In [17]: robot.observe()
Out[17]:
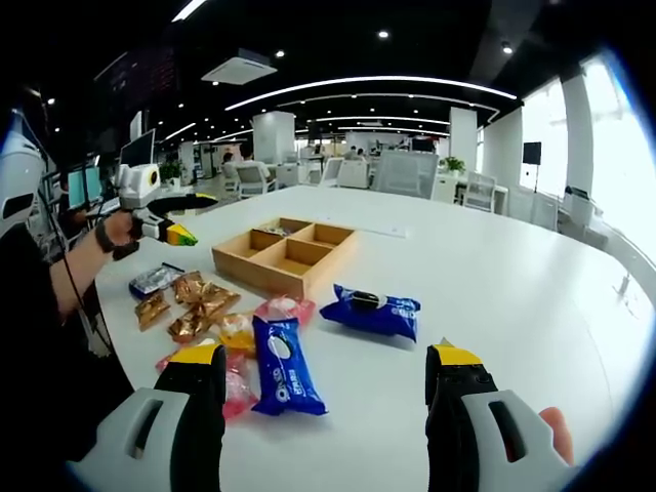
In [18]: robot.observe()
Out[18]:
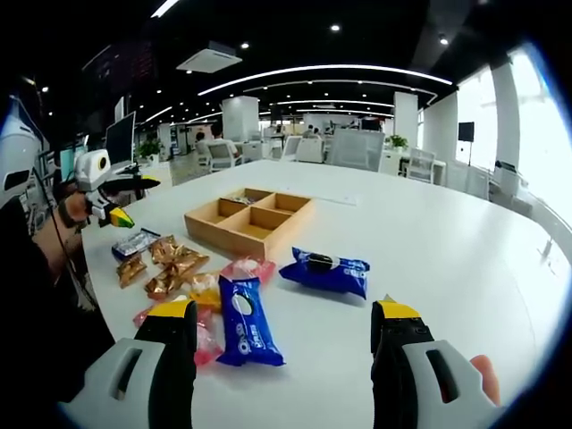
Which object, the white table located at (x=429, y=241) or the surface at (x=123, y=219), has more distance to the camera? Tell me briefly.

Farther: the white table located at (x=429, y=241)

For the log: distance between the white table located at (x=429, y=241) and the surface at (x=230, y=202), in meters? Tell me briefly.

Estimated: 0.46 metres.

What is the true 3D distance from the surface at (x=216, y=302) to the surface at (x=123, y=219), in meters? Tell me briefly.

roughly 0.19 metres

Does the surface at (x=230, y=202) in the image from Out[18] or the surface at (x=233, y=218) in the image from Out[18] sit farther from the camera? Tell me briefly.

Farther: the surface at (x=230, y=202) in the image from Out[18]

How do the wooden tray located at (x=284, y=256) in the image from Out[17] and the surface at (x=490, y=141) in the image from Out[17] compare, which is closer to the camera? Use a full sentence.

The wooden tray located at (x=284, y=256) in the image from Out[17] is closer to the camera.

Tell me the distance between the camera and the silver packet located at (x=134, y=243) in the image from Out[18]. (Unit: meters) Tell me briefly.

Estimated at 0.29 metres.

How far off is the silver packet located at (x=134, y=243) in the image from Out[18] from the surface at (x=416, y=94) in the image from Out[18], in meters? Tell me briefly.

Somewhere around 6.28 metres.

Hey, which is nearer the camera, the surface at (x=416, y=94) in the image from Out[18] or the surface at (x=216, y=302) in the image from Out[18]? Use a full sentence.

The surface at (x=216, y=302) in the image from Out[18] is nearer.

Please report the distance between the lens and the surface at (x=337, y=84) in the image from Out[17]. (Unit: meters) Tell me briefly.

Around 3.83 metres.

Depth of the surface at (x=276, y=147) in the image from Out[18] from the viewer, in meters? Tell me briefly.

Approximately 3.68 metres.

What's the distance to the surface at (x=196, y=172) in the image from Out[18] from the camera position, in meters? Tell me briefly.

That's 3.92 metres.

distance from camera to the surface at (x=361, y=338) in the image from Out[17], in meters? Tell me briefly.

It's 0.23 metres away.

